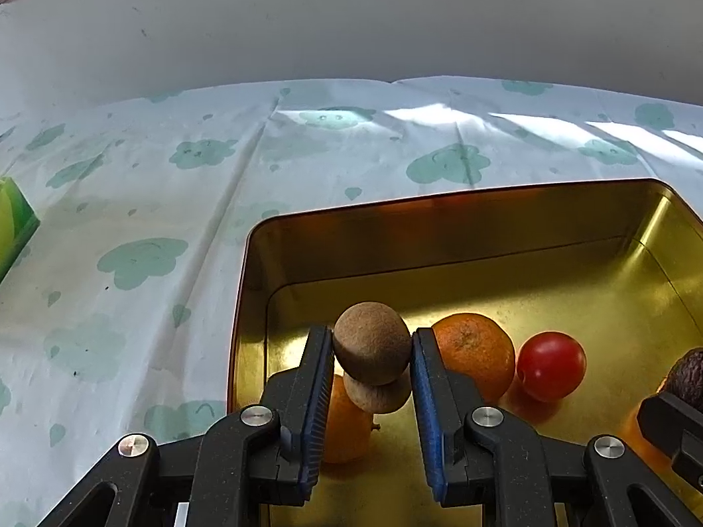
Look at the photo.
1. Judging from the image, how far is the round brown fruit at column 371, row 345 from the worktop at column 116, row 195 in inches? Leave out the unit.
11.1
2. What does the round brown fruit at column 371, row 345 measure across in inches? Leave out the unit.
0.9
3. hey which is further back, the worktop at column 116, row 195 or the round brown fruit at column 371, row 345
worktop
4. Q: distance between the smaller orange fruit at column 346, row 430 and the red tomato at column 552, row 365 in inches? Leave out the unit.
3.4
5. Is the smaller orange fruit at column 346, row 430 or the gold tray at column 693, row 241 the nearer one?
smaller orange fruit
